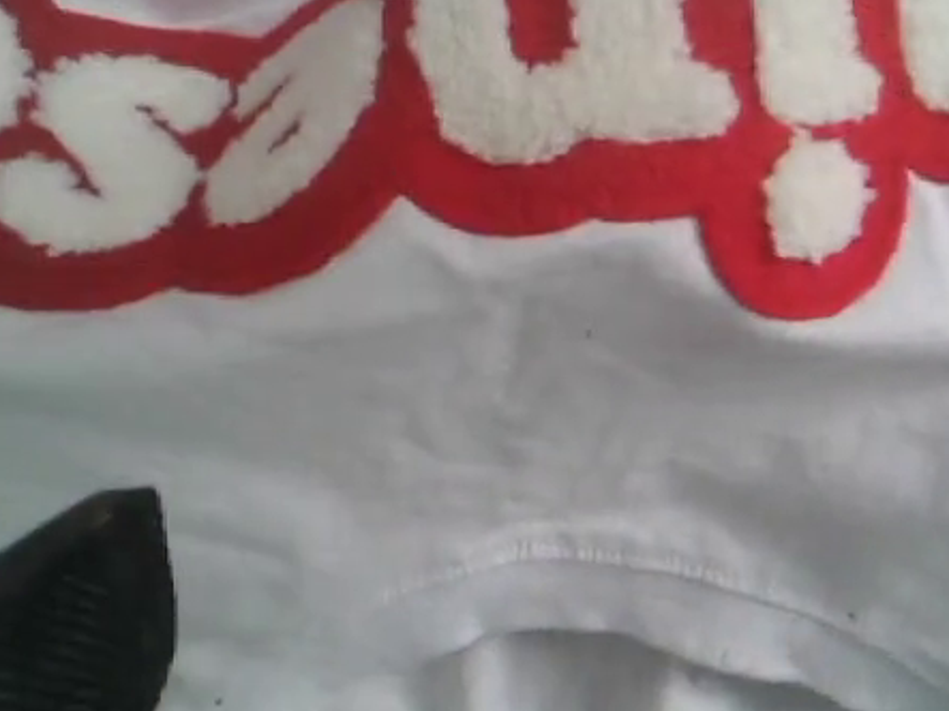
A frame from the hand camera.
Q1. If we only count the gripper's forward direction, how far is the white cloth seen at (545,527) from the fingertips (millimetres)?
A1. 72 millimetres

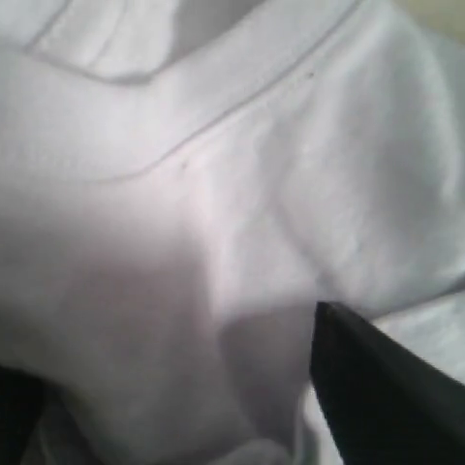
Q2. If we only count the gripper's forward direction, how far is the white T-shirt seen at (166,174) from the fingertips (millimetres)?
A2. 8 millimetres

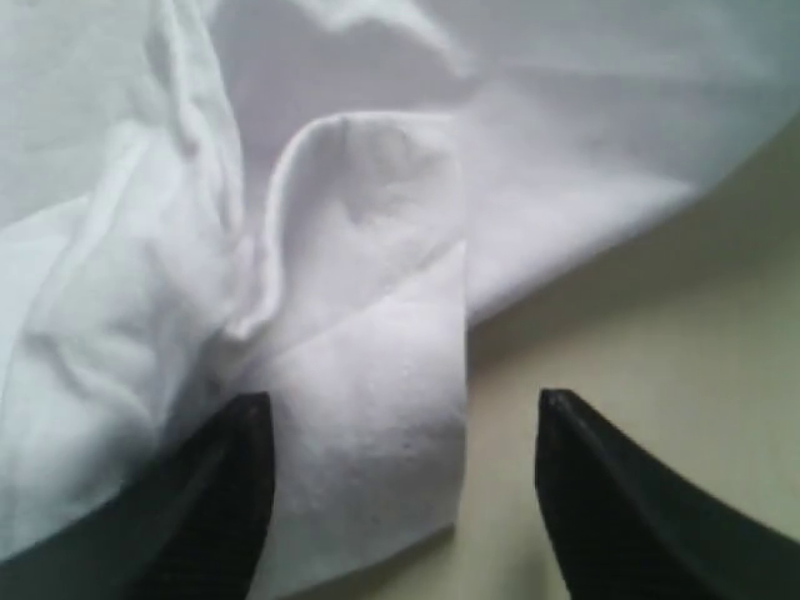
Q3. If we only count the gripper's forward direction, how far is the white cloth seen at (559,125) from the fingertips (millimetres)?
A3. 54 millimetres

